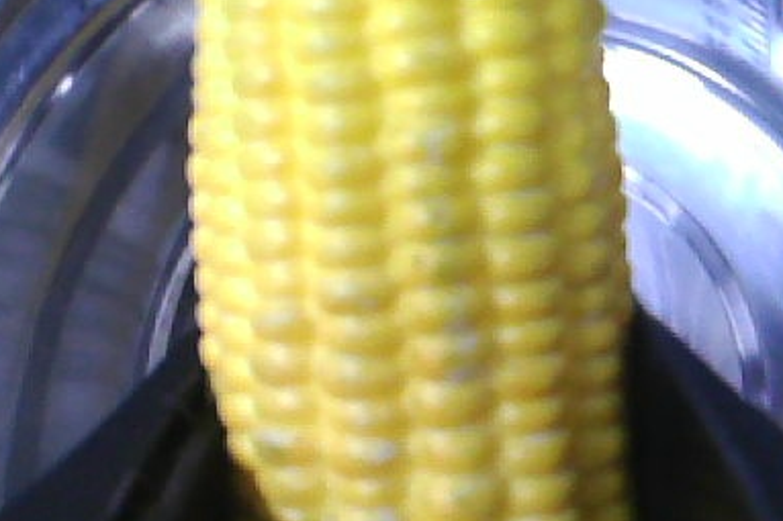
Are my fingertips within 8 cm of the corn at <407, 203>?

Yes

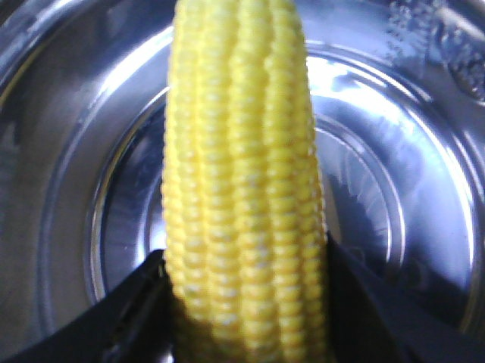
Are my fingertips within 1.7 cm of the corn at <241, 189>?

No

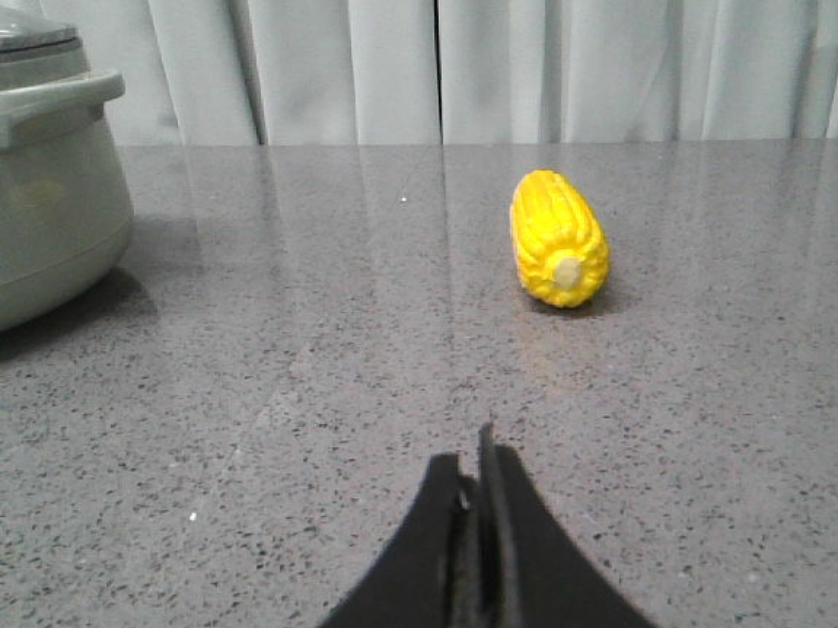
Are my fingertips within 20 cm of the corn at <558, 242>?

No

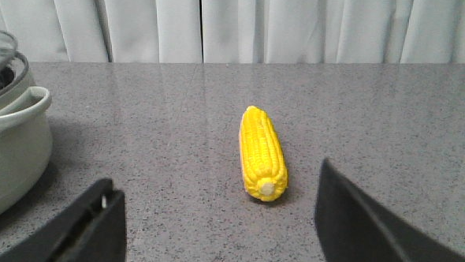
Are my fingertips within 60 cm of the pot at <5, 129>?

Yes

